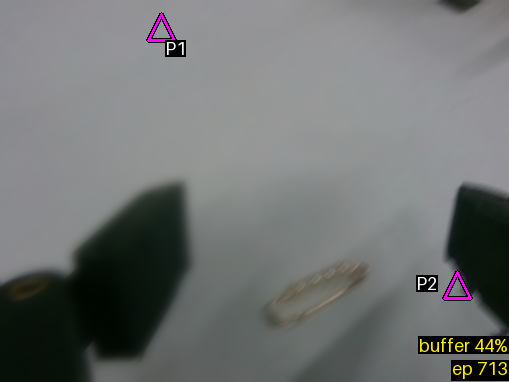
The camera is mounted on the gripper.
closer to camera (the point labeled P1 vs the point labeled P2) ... the point labeled P2
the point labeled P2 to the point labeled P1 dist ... 0.214m
